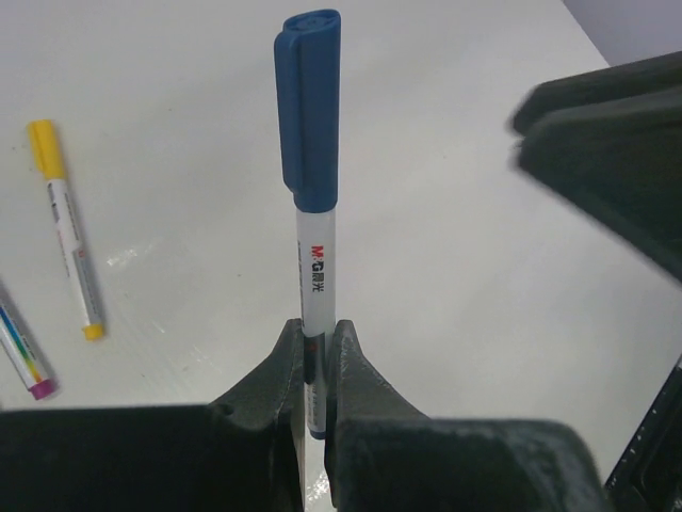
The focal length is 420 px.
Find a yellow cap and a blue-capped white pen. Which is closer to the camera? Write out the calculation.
Yellow cap: at (41, 130), depth: about 25.1 cm
Blue-capped white pen: at (309, 40), depth: about 7.8 cm
Depths: 7.8 < 25.1
Answer: blue-capped white pen
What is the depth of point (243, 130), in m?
0.309
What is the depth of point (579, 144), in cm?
7.7
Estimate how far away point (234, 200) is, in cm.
29.3
